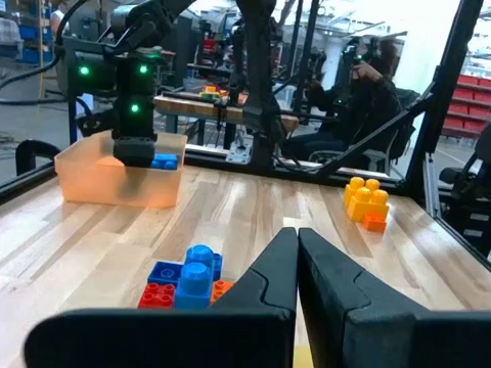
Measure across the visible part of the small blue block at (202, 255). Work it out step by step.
Actual span ≈ 2.6 cm
Edge pixels: (186, 253), (212, 257)
Span in the image = √((212 - 186)² + (257 - 253)²) = 26 px
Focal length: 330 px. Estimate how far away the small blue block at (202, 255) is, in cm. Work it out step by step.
Distance from the camera = focal length × actual span / span in the image = 330 × 2.6 / 26 = 33.0 cm
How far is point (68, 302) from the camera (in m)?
0.320
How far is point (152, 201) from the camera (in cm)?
52.5
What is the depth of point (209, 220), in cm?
52.1
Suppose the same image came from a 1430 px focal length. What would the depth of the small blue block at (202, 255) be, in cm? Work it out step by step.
Distance from the camera = focal length × actual span / span in the image = 1430 × 2.6 / 26 = 143.0 cm
